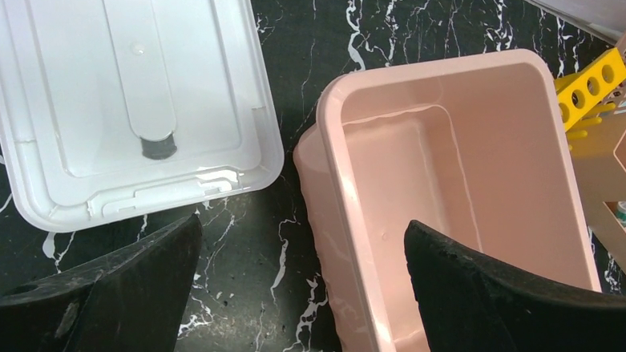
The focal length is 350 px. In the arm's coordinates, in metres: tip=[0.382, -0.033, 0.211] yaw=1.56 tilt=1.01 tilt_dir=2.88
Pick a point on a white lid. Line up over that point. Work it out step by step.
White lid: pixel (132, 91)
Where the gripper would land: (229, 219)
Offset right in the image ~ -0.088 m
Offset up in the image ~ 0.112 m
Image right, in the arm's axes = (cos(yaw), sin(yaw)) = (cos(1.56), sin(1.56)) = (0.011, 1.000)
Image up, in the arm's axes = (-sin(yaw), cos(yaw)) = (-1.000, 0.011)
Move = offset right * image right + offset up * image up = -0.088 * (0.011, 1.000) + 0.112 * (-1.000, 0.011) = (-0.113, -0.087) m
Goal = tip + move = (0.382, -0.033) + (-0.113, -0.087) = (0.269, -0.120) m
Length of the move = sqrt((-0.113)**2 + (-0.087)**2) = 0.143 m
Lined up already (within 0.02 m)? 0.143 >= 0.02, so no
